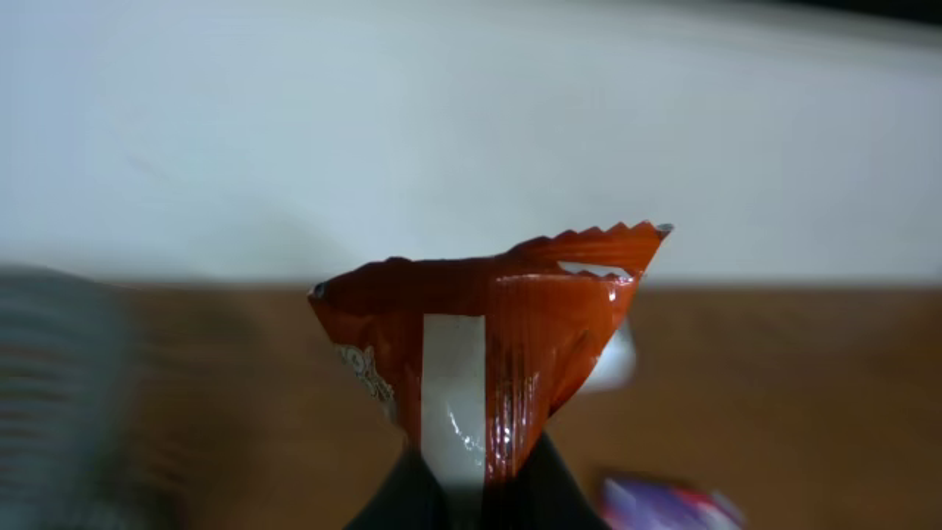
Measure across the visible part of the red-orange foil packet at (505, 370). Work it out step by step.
Real size ≈ 3.3 cm
Edge pixels: (488, 258), (520, 466)
Apparent size = √((520 - 488)² + (466 - 258)²) = 210 px
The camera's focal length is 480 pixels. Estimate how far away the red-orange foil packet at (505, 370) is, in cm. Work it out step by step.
Distance = focal length × real size / apparent size = 480 × 3.3 / 210 = 7.5 cm
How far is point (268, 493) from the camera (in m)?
0.442
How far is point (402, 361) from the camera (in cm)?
7.5
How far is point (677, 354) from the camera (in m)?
0.645
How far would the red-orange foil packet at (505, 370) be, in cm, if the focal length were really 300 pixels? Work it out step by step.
Distance = focal length × real size / apparent size = 300 × 3.3 / 210 = 4.7 cm
